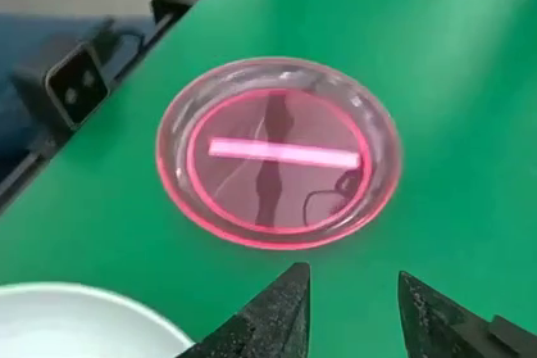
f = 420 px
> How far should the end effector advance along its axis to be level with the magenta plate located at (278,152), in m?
Approximately 0.180 metres.
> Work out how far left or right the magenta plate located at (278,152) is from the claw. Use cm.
Just about 3.1 centimetres to the left.
